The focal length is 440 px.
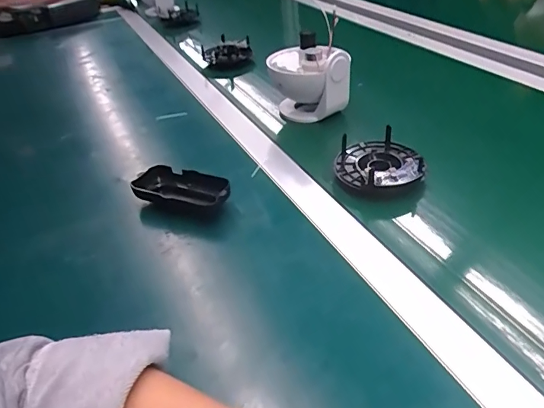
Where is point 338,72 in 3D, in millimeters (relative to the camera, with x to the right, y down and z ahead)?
(89, -176, 591)

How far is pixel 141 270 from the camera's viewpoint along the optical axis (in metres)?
0.420

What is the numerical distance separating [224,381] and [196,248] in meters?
0.150

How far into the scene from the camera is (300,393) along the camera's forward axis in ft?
1.060

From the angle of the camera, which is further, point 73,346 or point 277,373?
point 277,373

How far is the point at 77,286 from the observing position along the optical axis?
412 millimetres

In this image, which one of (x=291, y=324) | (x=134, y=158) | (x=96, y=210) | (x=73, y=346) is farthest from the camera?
(x=134, y=158)

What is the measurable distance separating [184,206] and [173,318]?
0.147 m

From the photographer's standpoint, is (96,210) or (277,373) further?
(96,210)

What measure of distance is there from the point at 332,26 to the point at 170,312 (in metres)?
0.477

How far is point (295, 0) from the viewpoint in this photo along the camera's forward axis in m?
1.351

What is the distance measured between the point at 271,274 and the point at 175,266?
93 mm

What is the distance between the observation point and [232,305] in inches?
14.99

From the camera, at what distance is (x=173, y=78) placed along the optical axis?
86.2 centimetres

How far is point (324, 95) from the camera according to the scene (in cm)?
59.4

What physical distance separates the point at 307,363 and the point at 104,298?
19.4 centimetres

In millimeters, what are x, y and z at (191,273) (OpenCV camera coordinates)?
(-75, 65, 412)

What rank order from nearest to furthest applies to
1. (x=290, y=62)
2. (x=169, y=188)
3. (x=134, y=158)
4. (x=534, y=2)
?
(x=169, y=188) → (x=134, y=158) → (x=290, y=62) → (x=534, y=2)

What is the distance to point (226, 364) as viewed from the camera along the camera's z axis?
338 mm

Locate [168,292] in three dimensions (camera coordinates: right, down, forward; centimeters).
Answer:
(-9.2, 7.8, 39.5)

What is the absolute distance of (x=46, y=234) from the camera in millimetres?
472

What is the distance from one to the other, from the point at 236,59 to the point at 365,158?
426mm

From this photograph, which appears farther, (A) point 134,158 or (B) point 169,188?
(A) point 134,158
